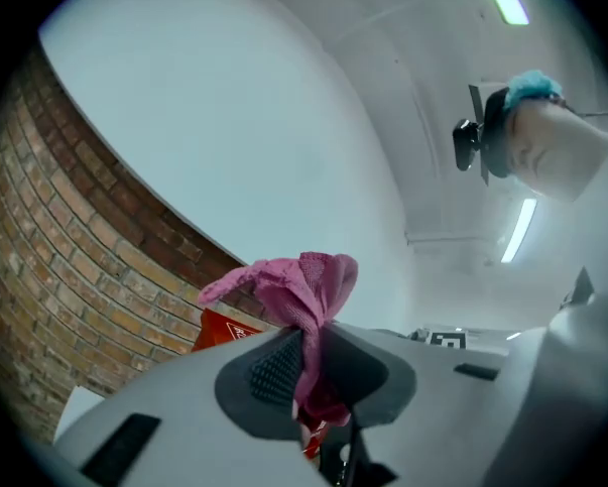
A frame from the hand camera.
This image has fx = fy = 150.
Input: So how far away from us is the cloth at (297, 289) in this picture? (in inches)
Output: I'd estimate 4.0 inches.
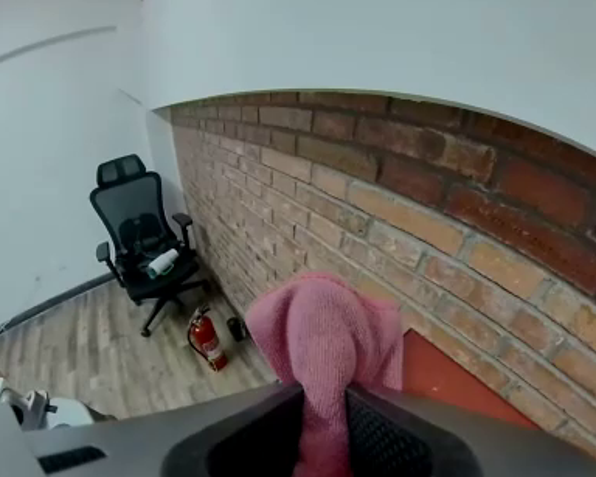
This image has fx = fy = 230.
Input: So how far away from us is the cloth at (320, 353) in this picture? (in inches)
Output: I'd estimate 3.7 inches.
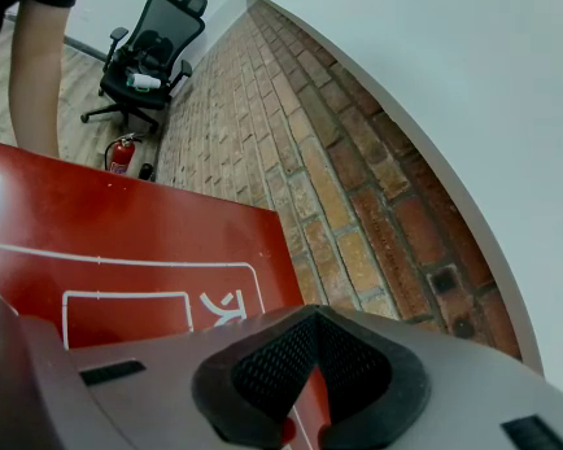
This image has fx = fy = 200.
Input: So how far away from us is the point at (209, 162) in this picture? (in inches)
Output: I'd estimate 30.5 inches.
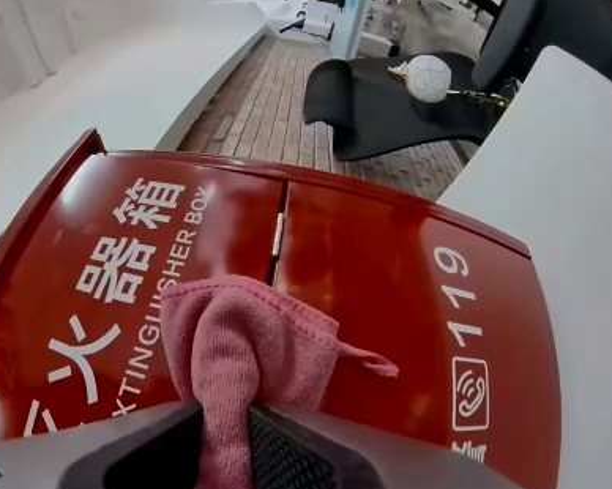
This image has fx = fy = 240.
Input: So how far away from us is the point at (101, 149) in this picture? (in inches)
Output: I'd estimate 7.2 inches.
